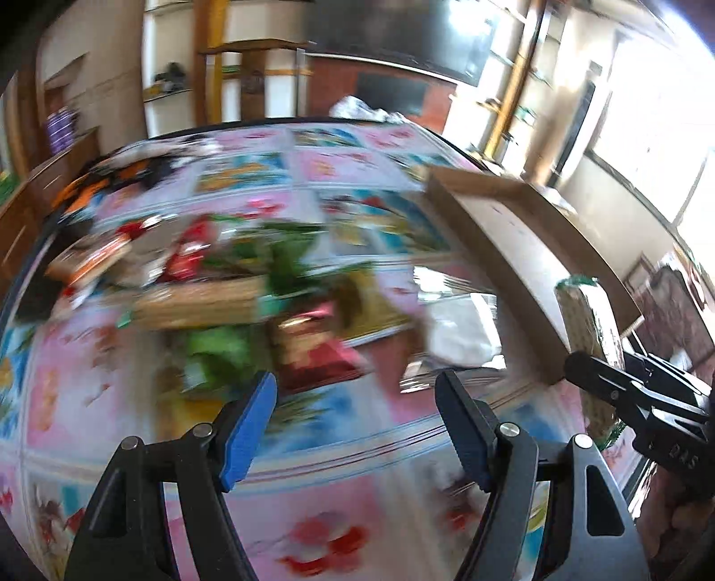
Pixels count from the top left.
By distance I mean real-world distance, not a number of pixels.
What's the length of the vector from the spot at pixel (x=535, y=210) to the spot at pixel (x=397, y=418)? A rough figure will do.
39 cm
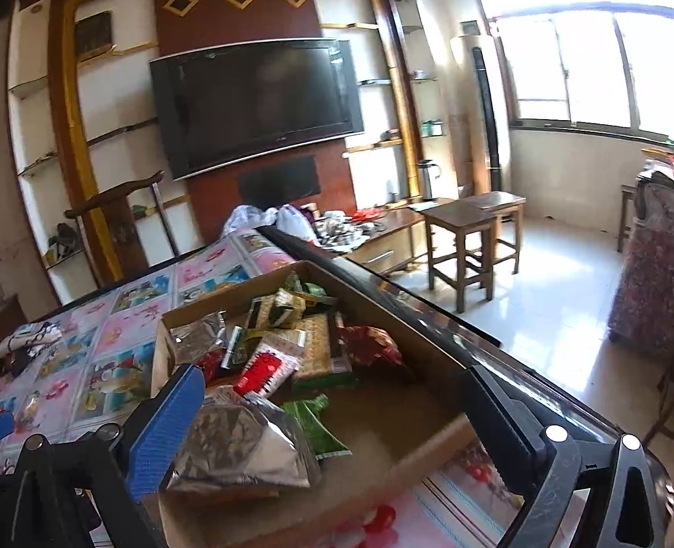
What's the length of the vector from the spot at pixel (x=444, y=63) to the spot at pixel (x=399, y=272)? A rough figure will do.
189 cm
